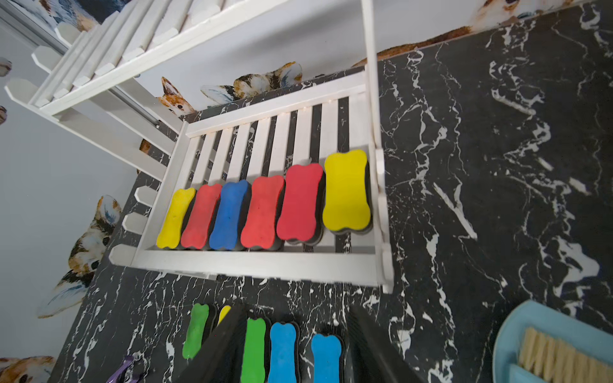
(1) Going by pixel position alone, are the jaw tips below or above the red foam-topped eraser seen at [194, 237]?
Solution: below
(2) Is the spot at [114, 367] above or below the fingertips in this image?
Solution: below
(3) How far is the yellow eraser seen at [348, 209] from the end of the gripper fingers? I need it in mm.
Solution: roughly 100 millimetres
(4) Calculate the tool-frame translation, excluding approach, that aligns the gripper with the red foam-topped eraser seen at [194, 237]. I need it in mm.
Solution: 112 millimetres to the left, 54 millimetres down
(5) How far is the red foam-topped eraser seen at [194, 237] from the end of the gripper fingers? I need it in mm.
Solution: roughly 176 millimetres
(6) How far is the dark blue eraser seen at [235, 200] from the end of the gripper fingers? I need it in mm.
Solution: roughly 155 millimetres
